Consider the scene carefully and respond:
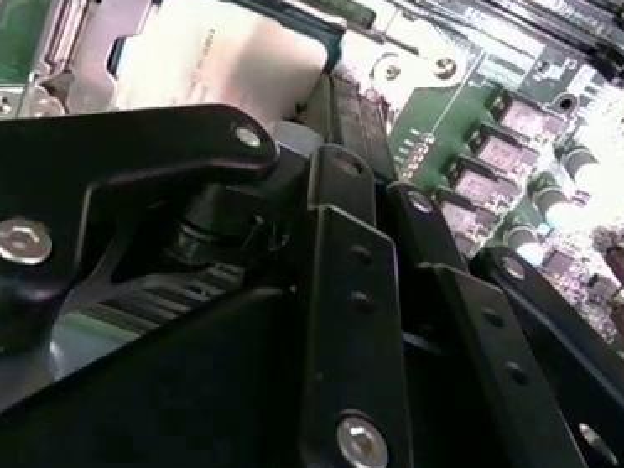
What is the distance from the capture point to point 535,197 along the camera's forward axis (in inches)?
6.94

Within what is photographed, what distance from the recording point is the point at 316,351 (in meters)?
0.073

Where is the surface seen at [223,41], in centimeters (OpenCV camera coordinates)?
(-2.0, -4.3, 14.4)

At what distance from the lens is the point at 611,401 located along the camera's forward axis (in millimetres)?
101

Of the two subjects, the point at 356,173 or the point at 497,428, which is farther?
the point at 356,173

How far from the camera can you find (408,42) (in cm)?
15.1

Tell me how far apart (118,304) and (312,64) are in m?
0.092

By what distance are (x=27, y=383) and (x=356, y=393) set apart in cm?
3.4

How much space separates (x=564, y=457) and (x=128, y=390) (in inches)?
1.85

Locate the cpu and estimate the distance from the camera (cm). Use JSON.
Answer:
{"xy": [220, 51], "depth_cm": 14.6}

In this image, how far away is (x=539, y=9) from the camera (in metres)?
0.146

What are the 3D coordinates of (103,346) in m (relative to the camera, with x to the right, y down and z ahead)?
(-0.062, 0.033, 0.201)

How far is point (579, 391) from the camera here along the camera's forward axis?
10.4cm

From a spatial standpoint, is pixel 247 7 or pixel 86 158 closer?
pixel 86 158

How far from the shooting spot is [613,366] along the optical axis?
10.6 centimetres

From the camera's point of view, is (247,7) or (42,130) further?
(247,7)

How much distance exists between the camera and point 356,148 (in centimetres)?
12.8

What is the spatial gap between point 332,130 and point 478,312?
0.052 meters
